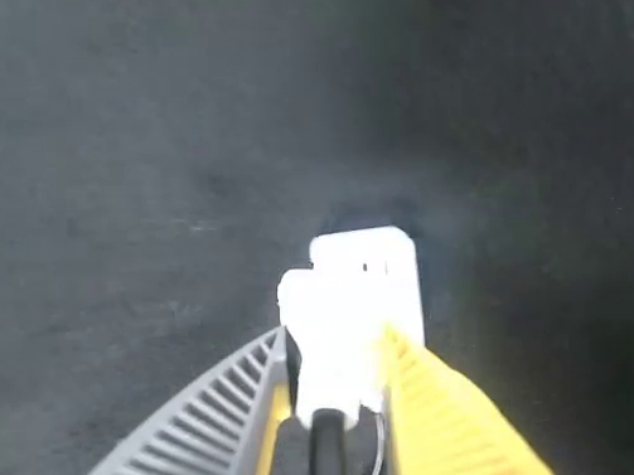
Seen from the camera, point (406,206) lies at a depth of 18 cm.
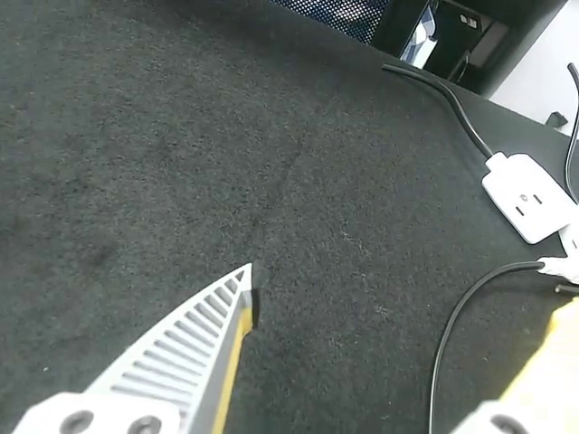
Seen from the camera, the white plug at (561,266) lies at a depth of 22 cm.
